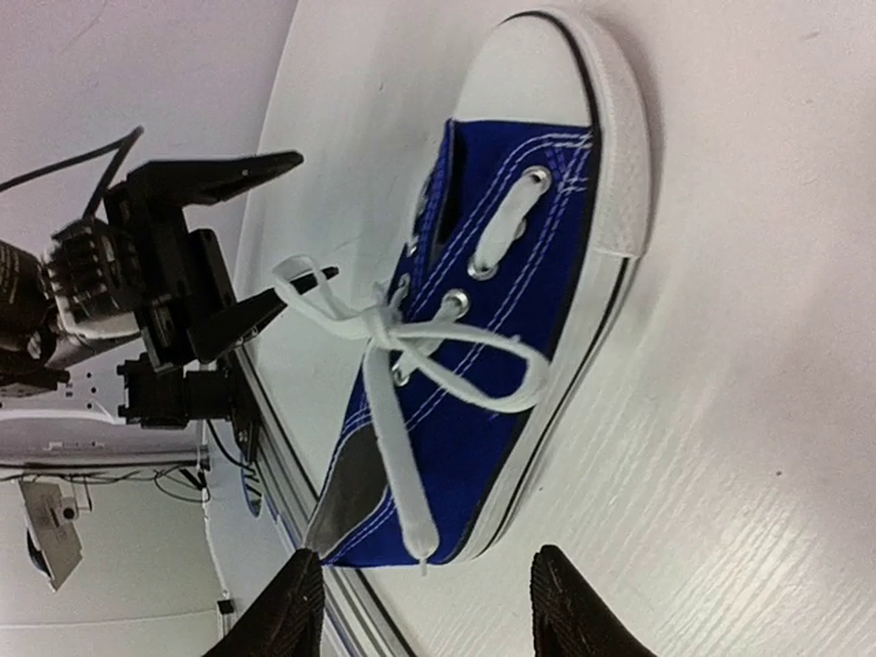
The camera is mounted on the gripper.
**Question:** What is the forward (approach-axis) distance from the jaw tips to the sole near x=622, y=211?
a) 8.2 cm b) 3.8 cm
**Answer:** a) 8.2 cm

**Question:** how far is the sole near x=622, y=211 off the gripper centerline, left or right?
a) 6.1 cm right b) 6.1 cm left
**Answer:** a) 6.1 cm right

**Question:** Is the shoe near x=487, y=325 at a distance of less than 20 cm from the tips of the gripper fingers?
a) Yes b) No
**Answer:** a) Yes

**Question:** Along the gripper frame's vertical axis, how far is the sole near x=622, y=211 from where the gripper points?
a) 5.9 cm down b) 5.9 cm up
**Answer:** b) 5.9 cm up

